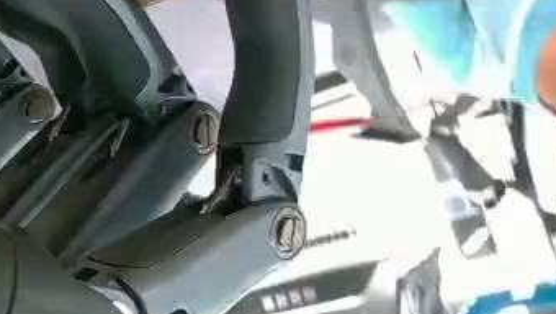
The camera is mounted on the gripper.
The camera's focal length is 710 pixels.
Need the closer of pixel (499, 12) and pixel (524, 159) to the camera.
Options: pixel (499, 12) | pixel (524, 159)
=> pixel (499, 12)
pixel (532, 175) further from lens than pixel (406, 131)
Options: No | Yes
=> No
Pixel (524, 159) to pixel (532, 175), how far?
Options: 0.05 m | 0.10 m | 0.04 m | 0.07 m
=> 0.05 m
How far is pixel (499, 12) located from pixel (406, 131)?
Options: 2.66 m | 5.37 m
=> 2.66 m
